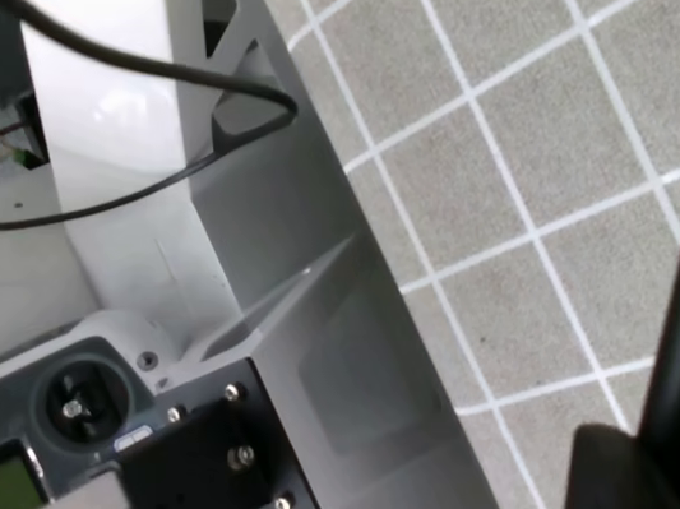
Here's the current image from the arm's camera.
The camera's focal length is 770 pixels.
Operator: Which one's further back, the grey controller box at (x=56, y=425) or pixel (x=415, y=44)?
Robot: The grey controller box at (x=56, y=425)
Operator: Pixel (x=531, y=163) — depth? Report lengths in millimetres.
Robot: About 227 millimetres
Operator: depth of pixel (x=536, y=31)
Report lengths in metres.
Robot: About 0.217 metres
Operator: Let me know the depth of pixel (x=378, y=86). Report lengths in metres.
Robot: About 0.249 metres
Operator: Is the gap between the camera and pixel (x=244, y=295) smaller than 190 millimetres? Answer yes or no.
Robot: No
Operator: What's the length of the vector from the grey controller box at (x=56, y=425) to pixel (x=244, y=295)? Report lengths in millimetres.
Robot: About 116 millimetres
